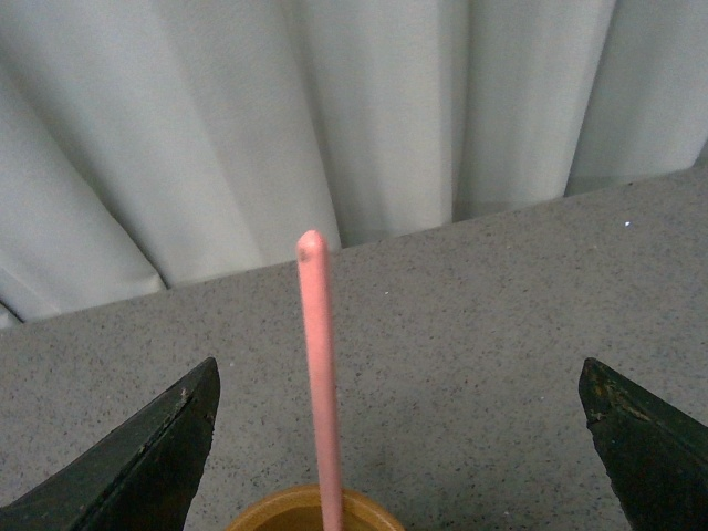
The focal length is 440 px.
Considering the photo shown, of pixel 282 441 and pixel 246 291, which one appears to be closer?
pixel 282 441

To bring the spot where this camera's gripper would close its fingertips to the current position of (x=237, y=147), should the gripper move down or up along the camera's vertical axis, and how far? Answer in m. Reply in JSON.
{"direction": "up", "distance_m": 0.109}

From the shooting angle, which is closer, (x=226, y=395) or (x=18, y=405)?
(x=226, y=395)

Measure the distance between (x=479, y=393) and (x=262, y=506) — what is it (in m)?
0.188

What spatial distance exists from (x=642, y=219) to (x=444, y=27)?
240 mm

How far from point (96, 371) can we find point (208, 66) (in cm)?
25.6

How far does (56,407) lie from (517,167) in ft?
1.445

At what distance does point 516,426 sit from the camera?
0.283 metres

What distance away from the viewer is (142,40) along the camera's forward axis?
0.254m

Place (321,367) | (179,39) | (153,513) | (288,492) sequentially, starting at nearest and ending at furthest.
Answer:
(153,513) → (321,367) → (288,492) → (179,39)

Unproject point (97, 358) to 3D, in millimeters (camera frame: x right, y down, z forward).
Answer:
(-214, 74, 365)

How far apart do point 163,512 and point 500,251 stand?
0.346m

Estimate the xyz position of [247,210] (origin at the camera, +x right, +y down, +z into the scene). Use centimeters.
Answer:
(-8.6, -4.8, 35.3)

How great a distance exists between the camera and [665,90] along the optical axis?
1.230 ft

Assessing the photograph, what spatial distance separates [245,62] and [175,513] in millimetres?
262

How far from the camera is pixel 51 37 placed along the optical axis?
267mm

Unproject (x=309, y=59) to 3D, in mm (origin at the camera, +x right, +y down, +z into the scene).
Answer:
(-33, -154, 318)

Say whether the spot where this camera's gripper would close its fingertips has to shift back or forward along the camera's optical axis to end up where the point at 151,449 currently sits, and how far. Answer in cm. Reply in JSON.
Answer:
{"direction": "back", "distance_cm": 2.9}

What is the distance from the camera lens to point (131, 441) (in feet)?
0.235

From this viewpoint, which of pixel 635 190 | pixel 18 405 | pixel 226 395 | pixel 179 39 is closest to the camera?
pixel 179 39

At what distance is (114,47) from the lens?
0.263 m

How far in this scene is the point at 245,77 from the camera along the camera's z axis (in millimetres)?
279

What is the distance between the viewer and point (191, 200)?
35.3 cm

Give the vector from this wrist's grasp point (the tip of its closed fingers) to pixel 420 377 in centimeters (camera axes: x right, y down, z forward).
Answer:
(4.0, 5.4, 21.3)

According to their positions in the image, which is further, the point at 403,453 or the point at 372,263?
the point at 372,263

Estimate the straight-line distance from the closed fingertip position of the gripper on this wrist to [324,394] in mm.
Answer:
31

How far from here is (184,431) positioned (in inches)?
3.24
